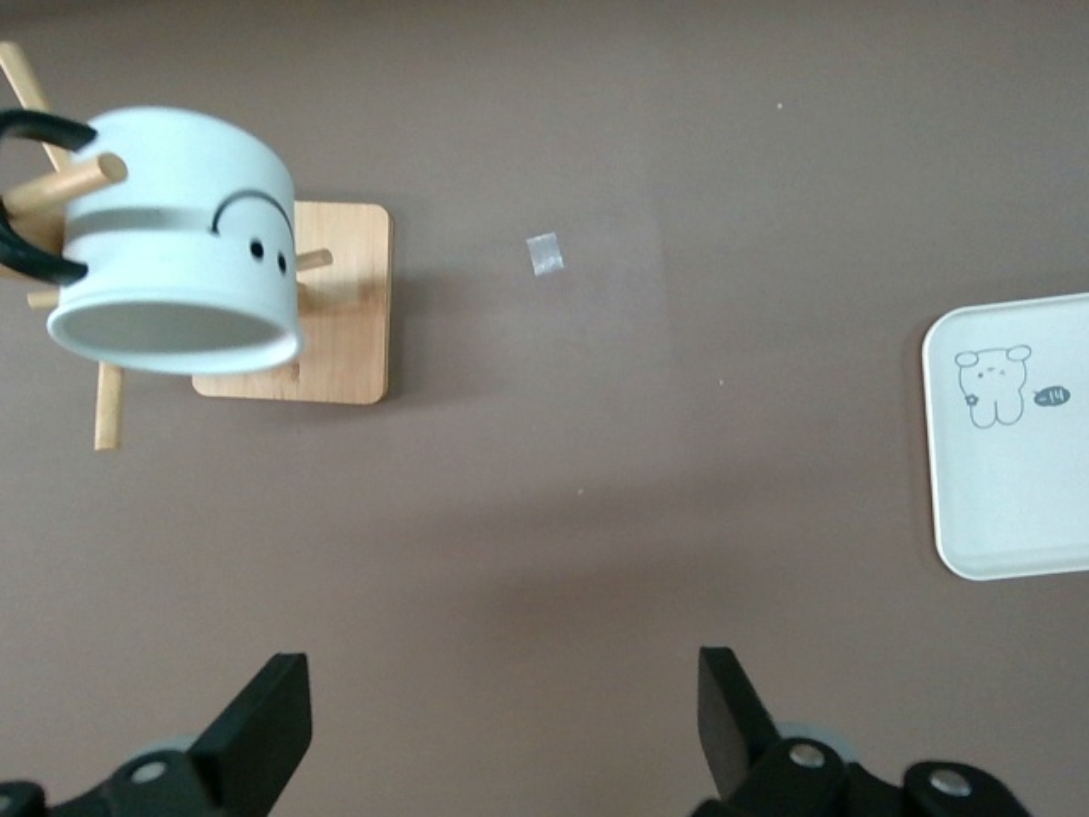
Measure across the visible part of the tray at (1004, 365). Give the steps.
Physical size ≈ 22.1 cm
Opposite edges: (1005, 303), (1005, 577)
Size in the image = 577 - 303 = 274 px
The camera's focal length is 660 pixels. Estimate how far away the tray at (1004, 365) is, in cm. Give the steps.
Distance from the camera = focal length * physical size / size in the image = 660 * 22.1 / 274 = 53.2 cm
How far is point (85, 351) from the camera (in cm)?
28.8
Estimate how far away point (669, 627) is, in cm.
54.8
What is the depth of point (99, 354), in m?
0.295
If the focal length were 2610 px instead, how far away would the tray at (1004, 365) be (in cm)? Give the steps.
Distance from the camera = focal length * physical size / size in the image = 2610 * 22.1 / 274 = 210.5 cm
